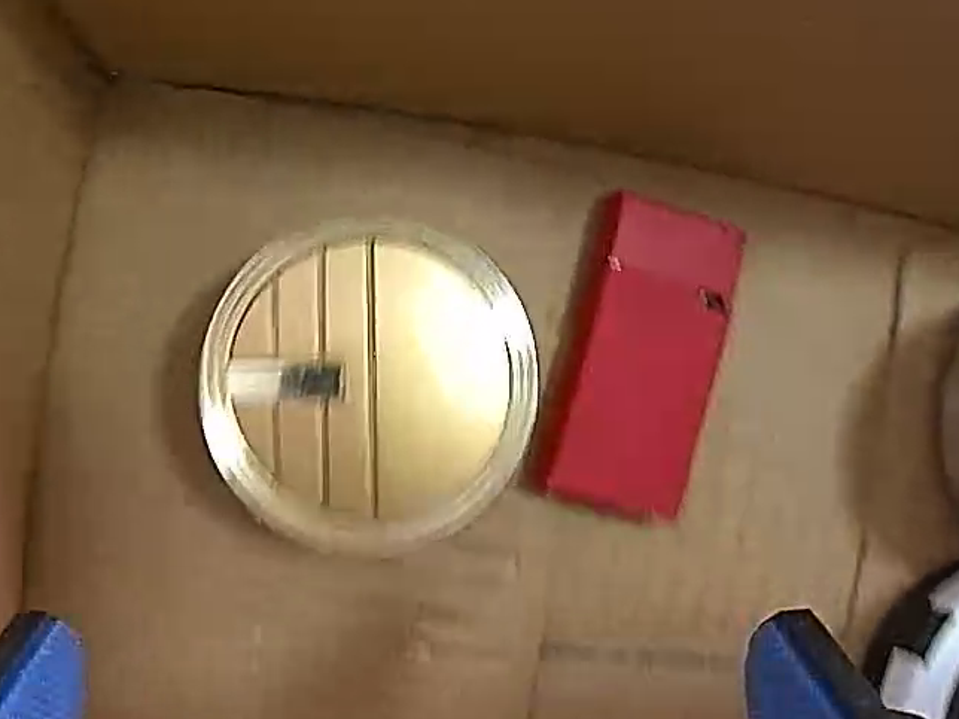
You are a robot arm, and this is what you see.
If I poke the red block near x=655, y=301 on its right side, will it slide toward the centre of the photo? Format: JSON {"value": "yes"}
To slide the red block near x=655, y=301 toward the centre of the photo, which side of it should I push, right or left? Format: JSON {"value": "right"}
